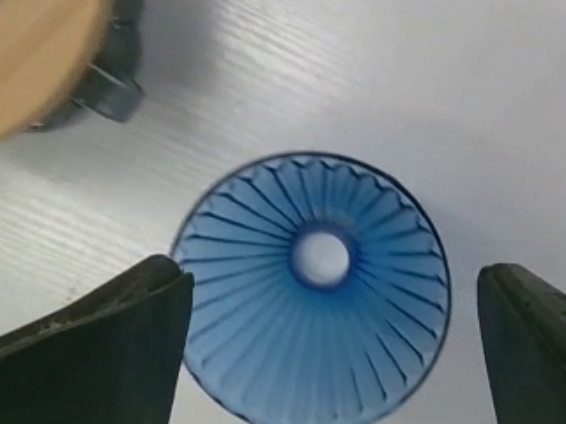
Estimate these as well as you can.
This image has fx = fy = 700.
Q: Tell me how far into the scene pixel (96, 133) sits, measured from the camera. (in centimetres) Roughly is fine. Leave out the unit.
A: 31
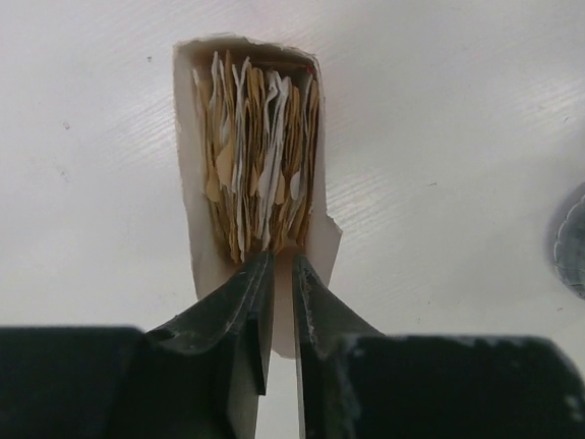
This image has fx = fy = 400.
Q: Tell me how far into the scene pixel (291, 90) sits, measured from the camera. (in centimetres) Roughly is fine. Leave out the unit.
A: 16
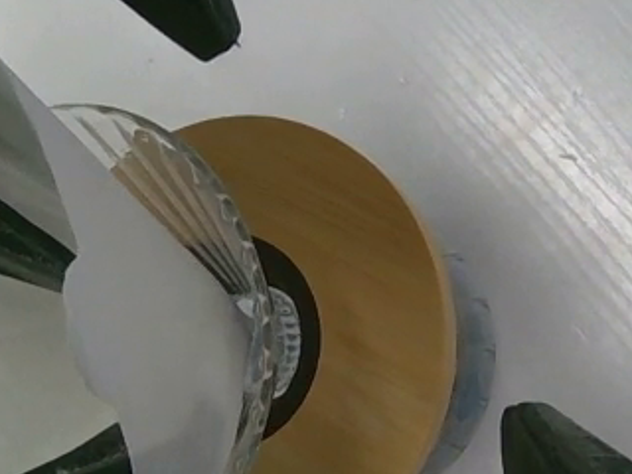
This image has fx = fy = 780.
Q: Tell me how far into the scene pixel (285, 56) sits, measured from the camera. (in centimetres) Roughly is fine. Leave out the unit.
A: 33
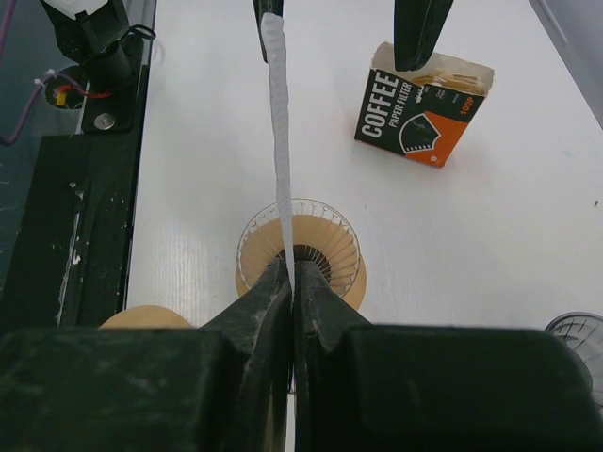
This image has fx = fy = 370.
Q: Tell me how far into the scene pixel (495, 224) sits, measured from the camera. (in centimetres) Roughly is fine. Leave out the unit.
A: 49
